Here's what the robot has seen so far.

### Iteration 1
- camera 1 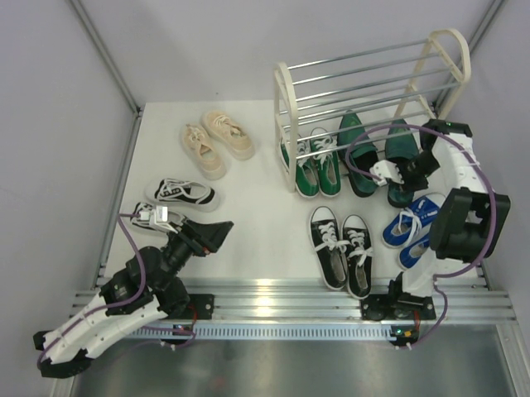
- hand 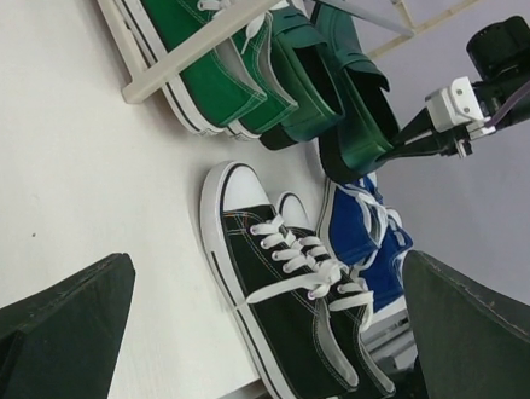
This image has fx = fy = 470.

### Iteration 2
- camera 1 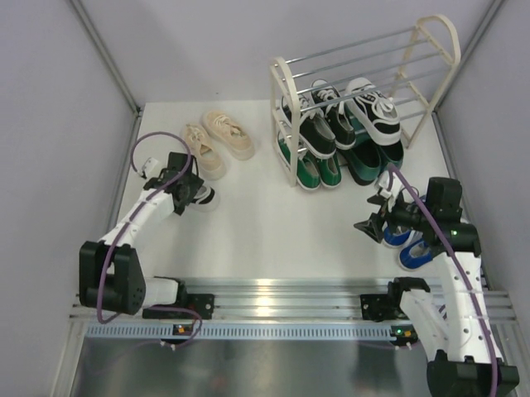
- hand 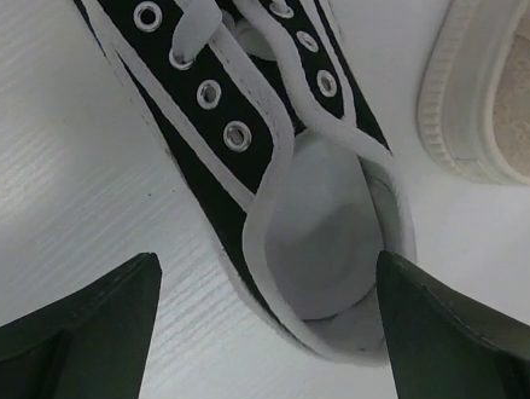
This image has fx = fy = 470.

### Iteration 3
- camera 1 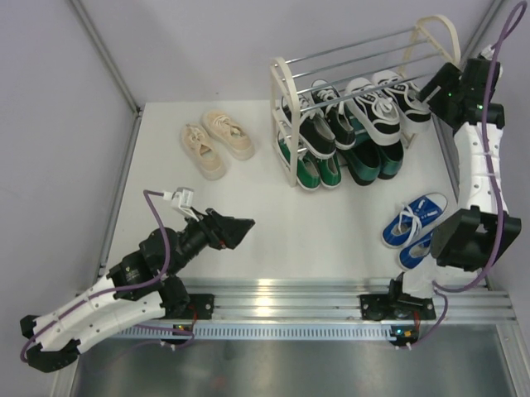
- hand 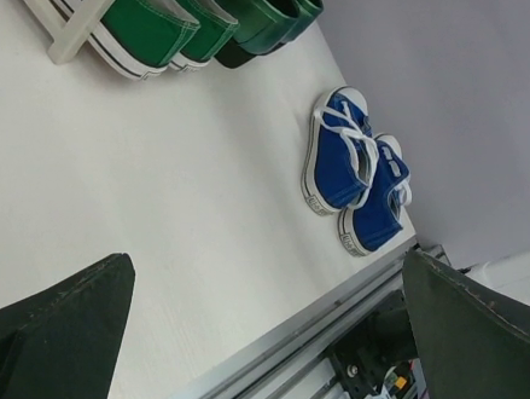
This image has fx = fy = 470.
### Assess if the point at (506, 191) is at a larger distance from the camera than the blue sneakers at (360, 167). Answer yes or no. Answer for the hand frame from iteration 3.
Yes.

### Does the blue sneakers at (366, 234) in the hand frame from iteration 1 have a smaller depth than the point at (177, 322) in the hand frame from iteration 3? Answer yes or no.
No.

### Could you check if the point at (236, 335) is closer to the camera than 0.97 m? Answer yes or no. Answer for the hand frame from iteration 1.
Yes.

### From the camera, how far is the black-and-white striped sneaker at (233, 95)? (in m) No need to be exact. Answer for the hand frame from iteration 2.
0.13 m.

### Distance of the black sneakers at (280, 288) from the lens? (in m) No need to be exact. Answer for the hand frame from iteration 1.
0.44 m.

